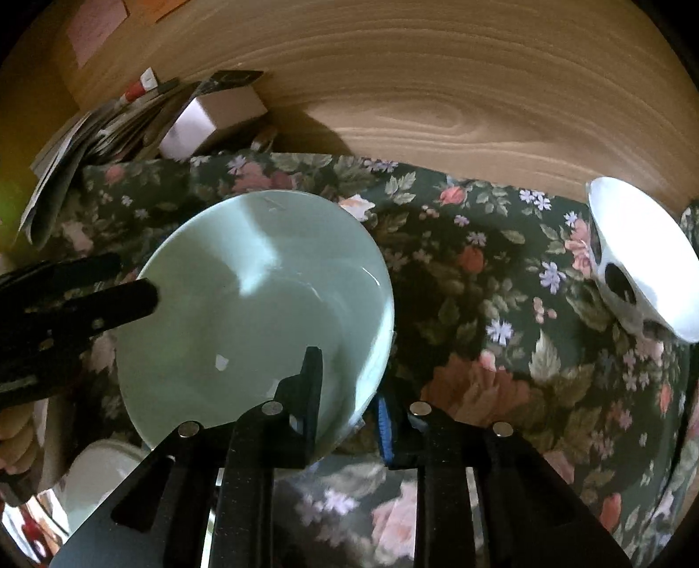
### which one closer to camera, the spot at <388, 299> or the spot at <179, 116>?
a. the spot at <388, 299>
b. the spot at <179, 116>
a

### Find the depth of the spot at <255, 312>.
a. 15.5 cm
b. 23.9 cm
a

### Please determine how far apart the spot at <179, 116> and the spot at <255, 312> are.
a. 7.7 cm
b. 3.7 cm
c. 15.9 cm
c

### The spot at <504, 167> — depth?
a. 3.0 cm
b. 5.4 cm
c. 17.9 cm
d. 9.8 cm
c

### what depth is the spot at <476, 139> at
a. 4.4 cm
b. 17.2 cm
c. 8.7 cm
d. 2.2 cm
b

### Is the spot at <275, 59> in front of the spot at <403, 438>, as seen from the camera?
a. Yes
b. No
b

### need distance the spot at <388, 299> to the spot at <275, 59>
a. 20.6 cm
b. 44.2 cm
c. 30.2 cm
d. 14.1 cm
a

